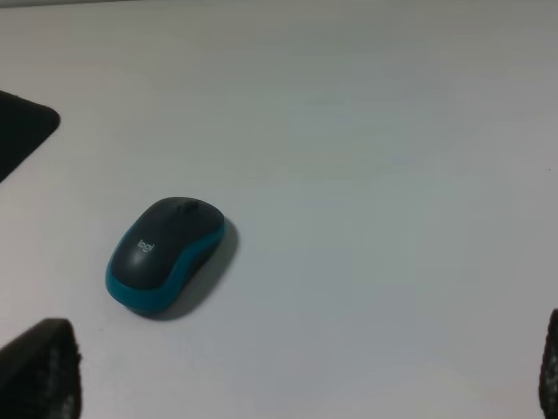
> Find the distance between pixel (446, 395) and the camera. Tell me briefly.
The distance from the camera to pixel (446, 395) is 36.8 cm.
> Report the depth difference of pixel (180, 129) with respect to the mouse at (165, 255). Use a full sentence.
How much farther pixel (180, 129) is than the mouse at (165, 255) from the camera: 15.8 cm.
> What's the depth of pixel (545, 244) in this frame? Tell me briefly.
The camera is separated from pixel (545, 244) by 44.1 cm.
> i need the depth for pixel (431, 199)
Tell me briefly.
Pixel (431, 199) is at a depth of 47.8 cm.
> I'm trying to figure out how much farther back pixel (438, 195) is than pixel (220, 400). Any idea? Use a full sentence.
Behind pixel (220, 400), at a greater camera distance, sits pixel (438, 195), by 10.5 cm.
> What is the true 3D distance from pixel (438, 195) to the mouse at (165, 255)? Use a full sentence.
The direct distance between pixel (438, 195) and the mouse at (165, 255) works out to 22.2 cm.
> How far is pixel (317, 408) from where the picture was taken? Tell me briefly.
The scene depth at pixel (317, 408) is 36.8 cm.
